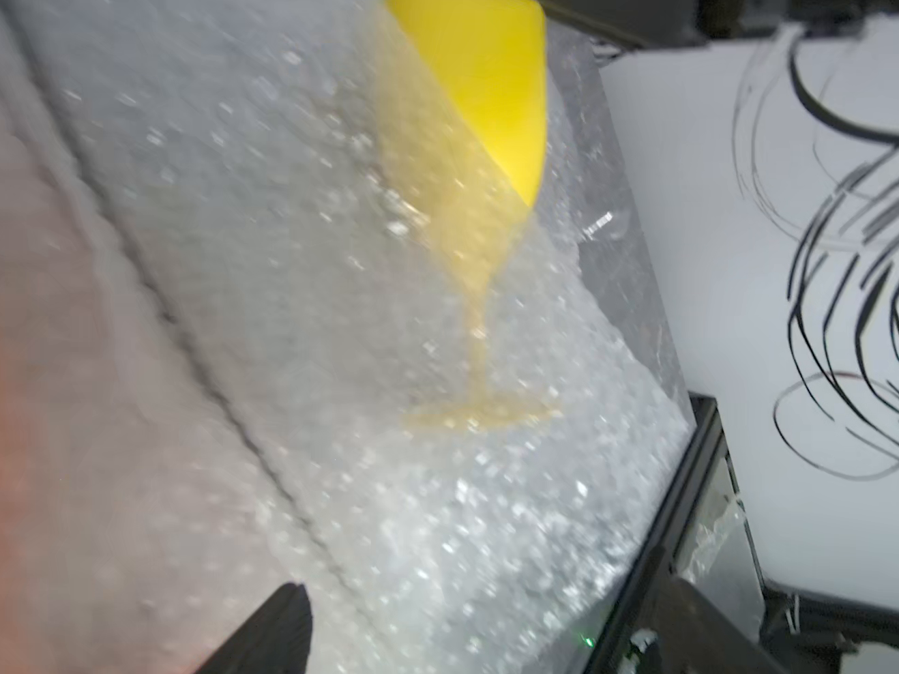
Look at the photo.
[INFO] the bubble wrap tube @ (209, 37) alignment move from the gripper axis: 10.0 cm to the left and 10.4 cm up.
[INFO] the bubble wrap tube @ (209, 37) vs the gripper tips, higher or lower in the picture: Higher.
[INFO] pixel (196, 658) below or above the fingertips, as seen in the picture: Below.
